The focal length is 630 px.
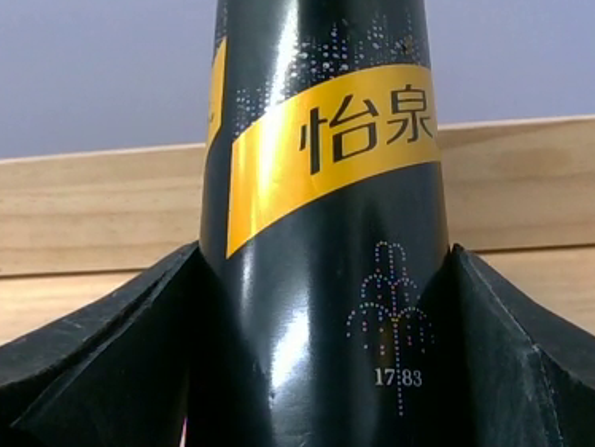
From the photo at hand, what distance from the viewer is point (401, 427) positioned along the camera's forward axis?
107mm

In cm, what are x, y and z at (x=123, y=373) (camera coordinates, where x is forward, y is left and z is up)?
(10.2, 2.7, -2.3)

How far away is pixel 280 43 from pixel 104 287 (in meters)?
0.17

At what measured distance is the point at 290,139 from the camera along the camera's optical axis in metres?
0.13

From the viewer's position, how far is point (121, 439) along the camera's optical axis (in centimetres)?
10.2

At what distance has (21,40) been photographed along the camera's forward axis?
40.1cm

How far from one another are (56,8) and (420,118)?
0.33 m

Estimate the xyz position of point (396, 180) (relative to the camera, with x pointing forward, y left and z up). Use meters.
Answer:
(0.126, -0.020, 0.009)

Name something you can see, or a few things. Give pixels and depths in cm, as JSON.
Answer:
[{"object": "can", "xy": [323, 207], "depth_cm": 12.0}, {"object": "top board", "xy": [18, 301], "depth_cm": 27.1}]

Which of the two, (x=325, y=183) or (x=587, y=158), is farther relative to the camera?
(x=587, y=158)

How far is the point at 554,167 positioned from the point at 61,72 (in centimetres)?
31.0

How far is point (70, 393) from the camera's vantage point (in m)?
0.08

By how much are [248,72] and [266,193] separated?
31 millimetres

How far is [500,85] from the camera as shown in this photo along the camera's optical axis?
14.58 inches

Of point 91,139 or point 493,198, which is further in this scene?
point 91,139

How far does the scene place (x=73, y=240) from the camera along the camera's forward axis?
0.922ft

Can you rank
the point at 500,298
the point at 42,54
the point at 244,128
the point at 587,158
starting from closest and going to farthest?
the point at 500,298, the point at 244,128, the point at 587,158, the point at 42,54

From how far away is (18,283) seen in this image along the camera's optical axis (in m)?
0.28
